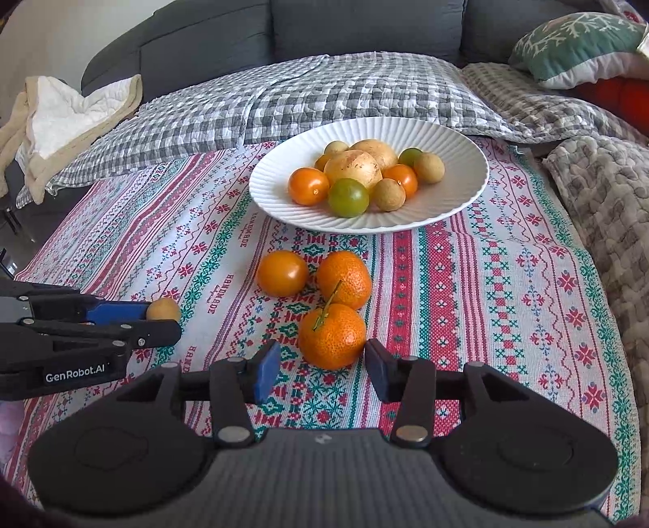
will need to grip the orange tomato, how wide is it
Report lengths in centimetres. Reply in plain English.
Just about 3.6 cm.
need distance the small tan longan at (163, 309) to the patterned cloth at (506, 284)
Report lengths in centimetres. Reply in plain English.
Around 23.9 cm.
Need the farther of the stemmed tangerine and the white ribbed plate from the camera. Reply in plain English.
My answer is the white ribbed plate.
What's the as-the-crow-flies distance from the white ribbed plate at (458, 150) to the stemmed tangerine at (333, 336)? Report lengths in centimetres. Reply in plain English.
21.6 cm
